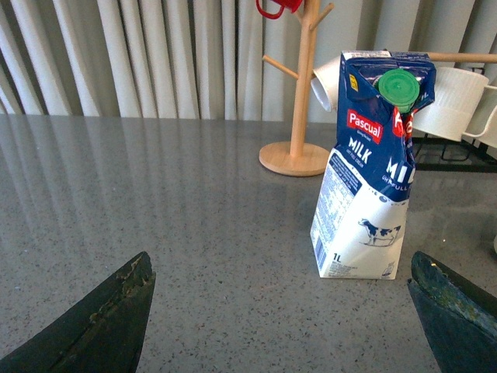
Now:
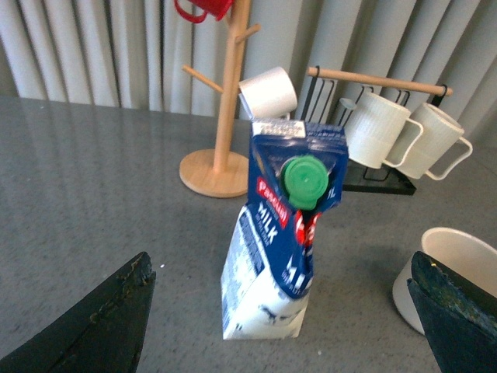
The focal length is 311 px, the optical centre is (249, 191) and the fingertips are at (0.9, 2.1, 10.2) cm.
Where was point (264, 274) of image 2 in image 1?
[362, 190]
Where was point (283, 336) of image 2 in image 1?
[380, 274]
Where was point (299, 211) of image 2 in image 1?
[396, 109]
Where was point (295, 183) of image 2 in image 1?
[389, 91]
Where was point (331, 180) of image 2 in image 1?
[423, 90]
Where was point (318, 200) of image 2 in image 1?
[412, 104]
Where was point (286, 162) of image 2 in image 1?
[378, 76]
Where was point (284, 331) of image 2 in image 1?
[383, 261]
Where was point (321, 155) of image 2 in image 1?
[410, 70]
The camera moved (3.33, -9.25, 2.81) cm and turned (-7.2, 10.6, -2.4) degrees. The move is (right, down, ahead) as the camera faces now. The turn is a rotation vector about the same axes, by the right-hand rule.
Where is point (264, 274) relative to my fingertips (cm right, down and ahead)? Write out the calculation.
Match in image 1: (362, 190)
Lens distortion: small
With the camera's turn undone = (362, 190) rotated by (7.2, -10.6, 2.4) degrees = (302, 155)
Disparity in y = 155 - 274 = -119 px
Pixels from centre = 155 - 191 = -36 px
Depth = (focal length * move down - pixels from centre * move ahead) / disparity = (311 * (-9.25) - (-36) * 2.81) / (-119) = (-2876.75 - (-101.16)) / (-119) = -2775.59 / (-119) = 23.3 cm
Right of the camera = (x - centre x) * depth / focal length = (264 - 249) * 23.3 / 311 = 1.1 cm
Down from the camera = (y - centre y) * depth / focal length = (274 - 191) * 23.3 / 311 = 6.2 cm
From the fingertips = (right, down, depth) - fingertips = (1.1, 6.2, 23.3) - (0.9, 2.1, 10.2) = (0.2, 4.1, 13.1) cm
Would the fingertips close on that exact spot? no
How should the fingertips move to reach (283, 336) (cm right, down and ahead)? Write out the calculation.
Match in image 1: (380, 274)
Lens distortion: small
With the camera's turn undone = (380, 274) rotated by (7.2, -10.6, 2.4) degrees = (312, 234)
Disparity in y = 234 - 336 = -102 px
Pixels from centre = 234 - 191 = 43 px
Depth = (focal length * move down - pixels from centre * move ahead) / disparity = (311 * (-9.25) - 43 * 2.81) / (-102) = (-2876.75 - 120.83) / (-102) = -2997.58 / (-102) = 29.4 cm
Right of the camera = (x - centre x) * depth / focal length = (283 - 249) * 29.4 / 311 = 3.2 cm
Down from the camera = (y - centre y) * depth / focal length = (336 - 191) * 29.4 / 311 = 13.7 cm
From the fingertips = (right, down, depth) - fingertips = (3.2, 13.7, 29.4) - (0.9, 2.1, 10.2) = (2.3, 11.6, 19.2) cm
Would the fingertips close on that exact spot? no
